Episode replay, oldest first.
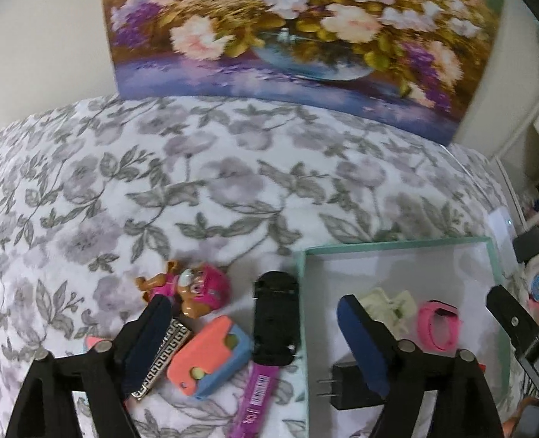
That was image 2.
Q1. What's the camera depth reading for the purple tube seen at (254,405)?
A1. 143 millimeters

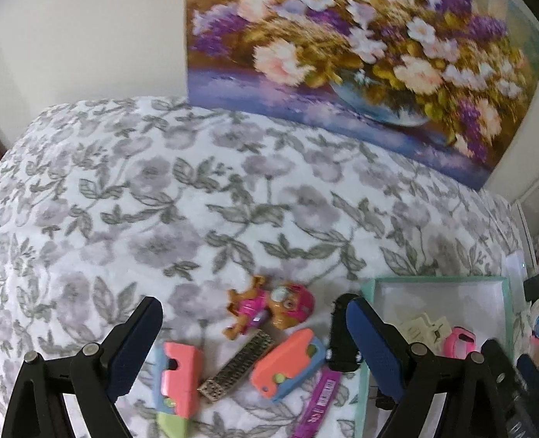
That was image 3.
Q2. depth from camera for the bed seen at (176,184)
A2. 281 millimeters

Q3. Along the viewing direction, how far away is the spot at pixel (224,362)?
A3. 187 millimeters

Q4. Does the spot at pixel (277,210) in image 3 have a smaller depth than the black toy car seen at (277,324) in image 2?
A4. no

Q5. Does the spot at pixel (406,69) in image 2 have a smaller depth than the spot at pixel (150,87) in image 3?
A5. yes

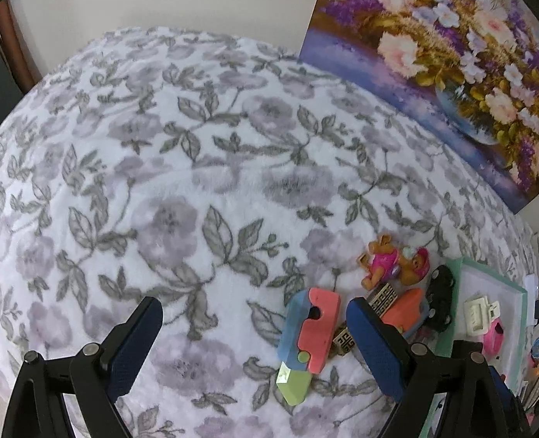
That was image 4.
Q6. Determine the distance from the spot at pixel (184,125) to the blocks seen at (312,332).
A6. 252 millimeters

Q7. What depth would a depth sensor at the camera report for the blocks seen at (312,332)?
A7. 171 millimeters

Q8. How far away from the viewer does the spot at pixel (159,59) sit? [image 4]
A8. 302 millimeters

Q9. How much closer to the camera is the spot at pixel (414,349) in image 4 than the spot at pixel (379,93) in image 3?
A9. 228 millimeters

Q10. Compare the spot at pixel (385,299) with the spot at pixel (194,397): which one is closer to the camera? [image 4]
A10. the spot at pixel (194,397)

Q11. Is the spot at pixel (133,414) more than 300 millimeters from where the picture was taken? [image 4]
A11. no

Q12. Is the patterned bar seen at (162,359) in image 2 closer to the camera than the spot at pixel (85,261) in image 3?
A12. yes

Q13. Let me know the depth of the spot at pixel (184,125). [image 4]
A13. 251 millimeters

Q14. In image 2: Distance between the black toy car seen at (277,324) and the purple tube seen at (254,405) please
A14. 72 millimeters

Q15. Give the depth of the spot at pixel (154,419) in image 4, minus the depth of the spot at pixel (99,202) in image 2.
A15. -89 millimeters

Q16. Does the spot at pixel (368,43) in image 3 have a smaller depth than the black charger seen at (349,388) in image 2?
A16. no

